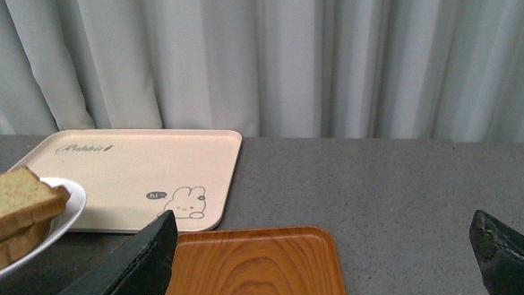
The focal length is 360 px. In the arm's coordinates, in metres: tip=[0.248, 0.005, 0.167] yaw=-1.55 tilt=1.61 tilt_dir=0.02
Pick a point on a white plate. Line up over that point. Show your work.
White plate: at (64, 220)
Spot straight below the gripper: below the image
Offset right in the image ≈ -0.256 m
Offset up in the image ≈ 0.219 m
Image right, in the arm's axes = (cos(yaw), sin(yaw)) = (cos(-1.55), sin(-1.55)) = (0.021, -1.000)
Image up, in the arm's axes = (-sin(yaw), cos(yaw)) = (1.000, 0.021)
Move = offset right × image right + offset up × image up = -0.256 × (0.021, -1.000) + 0.219 × (1.000, 0.021) = (0.214, 0.261) m
New position = tip + move = (0.248, 0.005) + (0.214, 0.261) = (0.462, 0.266) m
Distance to move = √(0.214² + 0.261²) = 0.338 m
Lined up already (within 0.02 m)? 0.338 ≥ 0.02, so no
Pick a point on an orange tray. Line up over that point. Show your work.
Orange tray: at (247, 289)
Spot straight below the gripper: below the image
Offset right in the image ≈ -0.063 m
Offset up in the image ≈ 0.201 m
Image right, in the arm's axes = (cos(yaw), sin(yaw)) = (cos(-1.55), sin(-1.55)) = (0.021, -1.000)
Image up, in the arm's axes = (-sin(yaw), cos(yaw)) = (1.000, 0.021)
Move = offset right × image right + offset up × image up = -0.063 × (0.021, -1.000) + 0.201 × (1.000, 0.021) = (0.200, 0.067) m
New position = tip + move = (0.248, 0.005) + (0.200, 0.067) = (0.448, 0.072) m
Distance to move = √(0.200² + 0.067²) = 0.211 m
Lined up already (within 0.02 m)? 0.211 ≥ 0.02, so no
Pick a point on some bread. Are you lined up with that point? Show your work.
Bread: at (30, 202)
Spot straight below the gripper: below the image
Offset right in the image ≈ -0.274 m
Offset up in the image ≈ 0.208 m
Image right, in the arm's axes = (cos(yaw), sin(yaw)) = (cos(-1.55), sin(-1.55)) = (0.021, -1.000)
Image up, in the arm's axes = (-sin(yaw), cos(yaw)) = (1.000, 0.021)
Move = offset right × image right + offset up × image up = -0.274 × (0.021, -1.000) + 0.208 × (1.000, 0.021) = (0.202, 0.278) m
New position = tip + move = (0.248, 0.005) + (0.202, 0.278) = (0.450, 0.283) m
Distance to move = √(0.202² + 0.278²) = 0.344 m
Lined up (within 0.02 m)? 0.344 ≥ 0.02, so no
